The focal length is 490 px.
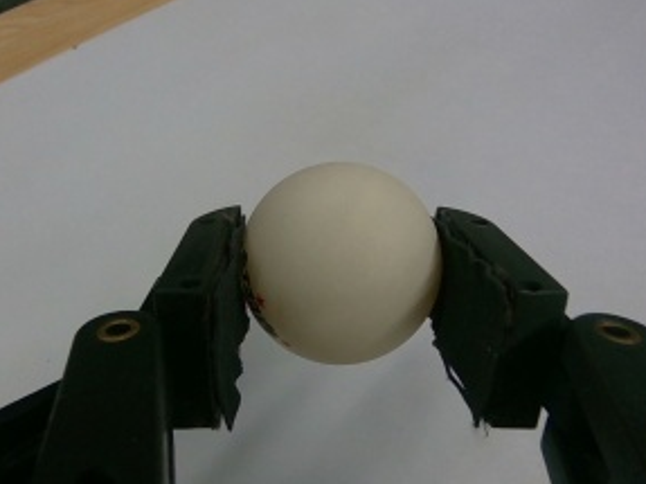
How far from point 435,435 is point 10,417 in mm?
134

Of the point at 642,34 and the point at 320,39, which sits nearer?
the point at 320,39

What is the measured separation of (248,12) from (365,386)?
0.744 ft

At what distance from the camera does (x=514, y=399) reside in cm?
8.1

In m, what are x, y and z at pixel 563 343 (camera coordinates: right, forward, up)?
(0.035, 0.074, -0.015)

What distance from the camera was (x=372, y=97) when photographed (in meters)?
0.250

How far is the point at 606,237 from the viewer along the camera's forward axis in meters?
0.212

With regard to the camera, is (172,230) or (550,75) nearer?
(172,230)

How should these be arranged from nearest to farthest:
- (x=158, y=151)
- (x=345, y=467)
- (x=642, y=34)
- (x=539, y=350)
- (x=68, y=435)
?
(x=68, y=435), (x=539, y=350), (x=345, y=467), (x=158, y=151), (x=642, y=34)

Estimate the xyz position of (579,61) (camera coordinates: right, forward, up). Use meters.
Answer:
(0.142, 0.277, 0.100)

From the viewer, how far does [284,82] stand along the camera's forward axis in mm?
252

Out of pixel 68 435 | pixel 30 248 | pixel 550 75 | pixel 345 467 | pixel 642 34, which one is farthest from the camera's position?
pixel 642 34

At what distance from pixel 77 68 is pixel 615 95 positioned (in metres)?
0.285

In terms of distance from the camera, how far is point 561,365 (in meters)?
0.075

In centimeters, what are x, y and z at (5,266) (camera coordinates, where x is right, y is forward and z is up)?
(-12.5, 18.4, -1.0)

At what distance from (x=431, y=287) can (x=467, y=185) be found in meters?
0.139

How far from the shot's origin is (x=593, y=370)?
0.212 ft

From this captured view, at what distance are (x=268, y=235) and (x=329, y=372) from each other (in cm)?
9.2

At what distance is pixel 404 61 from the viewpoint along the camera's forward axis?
0.267 m

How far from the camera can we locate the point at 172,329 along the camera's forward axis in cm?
7.3

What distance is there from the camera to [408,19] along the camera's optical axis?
289mm

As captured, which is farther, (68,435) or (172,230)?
(172,230)
